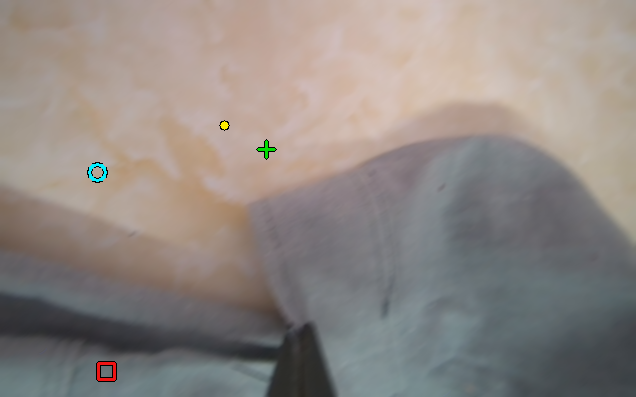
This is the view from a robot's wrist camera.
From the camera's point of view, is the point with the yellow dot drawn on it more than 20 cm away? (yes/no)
No.
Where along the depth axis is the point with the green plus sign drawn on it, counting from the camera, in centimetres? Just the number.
10.3
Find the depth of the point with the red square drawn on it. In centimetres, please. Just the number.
8.4
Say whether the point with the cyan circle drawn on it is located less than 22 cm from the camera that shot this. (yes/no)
Yes.
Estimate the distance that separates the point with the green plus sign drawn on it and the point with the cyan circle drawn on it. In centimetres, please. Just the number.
6.4
